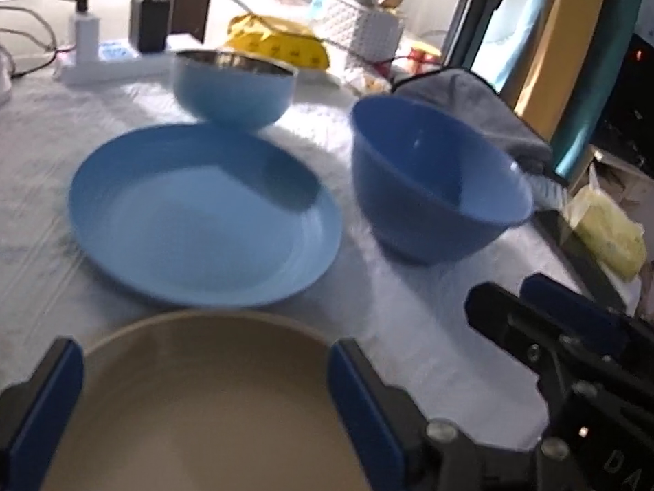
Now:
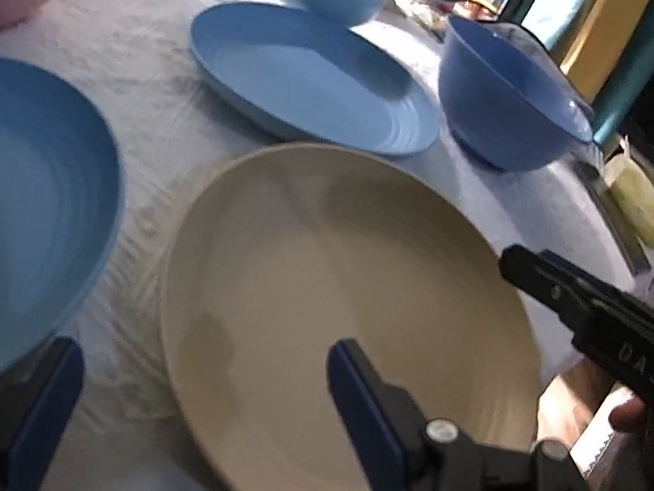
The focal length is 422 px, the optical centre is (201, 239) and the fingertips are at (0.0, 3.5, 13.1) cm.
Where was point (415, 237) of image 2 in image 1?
[295, 388]
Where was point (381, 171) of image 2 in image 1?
[252, 328]
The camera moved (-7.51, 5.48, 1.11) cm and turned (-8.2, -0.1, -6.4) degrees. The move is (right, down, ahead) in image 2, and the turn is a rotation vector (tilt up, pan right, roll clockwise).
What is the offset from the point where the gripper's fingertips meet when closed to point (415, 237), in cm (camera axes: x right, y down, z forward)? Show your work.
In image 1: (295, 388)
Lens distortion: too large to triangulate
Depth by eye: about 21.3 cm
Right of the camera: about 11.9 cm
Down from the camera: about -0.1 cm
Offset = (right, down, depth) - fingertips = (11.9, -0.1, 21.3) - (0.0, 3.5, 13.1) = (11.9, -3.6, 8.2) cm
Between the fingers? no
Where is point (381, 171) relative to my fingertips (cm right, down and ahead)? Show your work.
In image 1: (252, 328)
Lens distortion: too large to triangulate
Depth by eye: about 21.5 cm
Right of the camera: about 9.9 cm
Down from the camera: about -3.7 cm
Offset = (right, down, depth) - fingertips = (9.9, -3.7, 21.5) - (0.0, 3.5, 13.1) = (9.9, -7.2, 8.4) cm
Between the fingers? no
